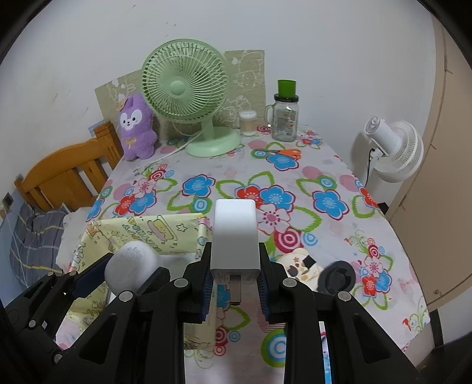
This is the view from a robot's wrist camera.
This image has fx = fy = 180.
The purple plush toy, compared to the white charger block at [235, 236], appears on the left side in the image.
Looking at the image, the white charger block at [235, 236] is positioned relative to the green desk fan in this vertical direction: down.
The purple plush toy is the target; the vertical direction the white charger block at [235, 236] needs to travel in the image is up.
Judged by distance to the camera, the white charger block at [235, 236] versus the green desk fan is closer.
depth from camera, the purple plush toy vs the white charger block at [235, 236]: farther
